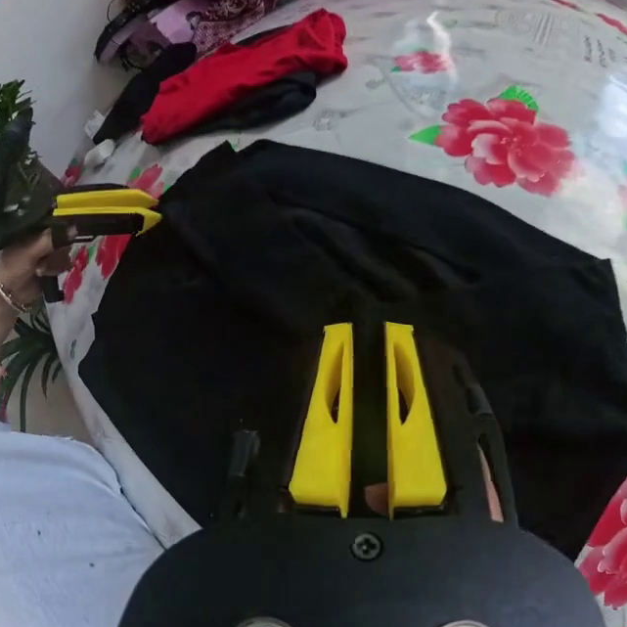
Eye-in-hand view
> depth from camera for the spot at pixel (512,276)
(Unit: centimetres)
15.8 cm
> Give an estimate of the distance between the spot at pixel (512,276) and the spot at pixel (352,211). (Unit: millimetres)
136 mm
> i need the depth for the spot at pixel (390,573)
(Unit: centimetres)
3.4 cm
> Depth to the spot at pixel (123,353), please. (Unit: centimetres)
30.1 cm
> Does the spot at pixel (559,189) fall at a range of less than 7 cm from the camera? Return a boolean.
false
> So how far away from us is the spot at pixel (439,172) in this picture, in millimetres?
209 mm
